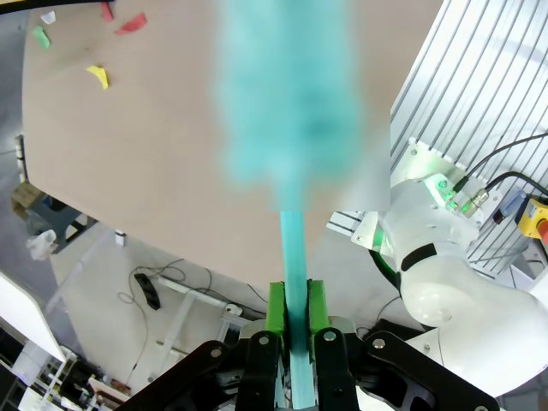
**distance from camera to the spot at pixel (531, 314)?**
Its depth is about 22.4 centimeters.

**distance from camera to the spot at pixel (67, 68)?**
Its depth is about 37.3 centimeters.

**distance from camera to the spot at pixel (295, 65)?**
Its depth is about 10.7 centimeters.

**distance from camera to the spot at pixel (406, 209)?**
Its depth is about 49.2 centimeters.

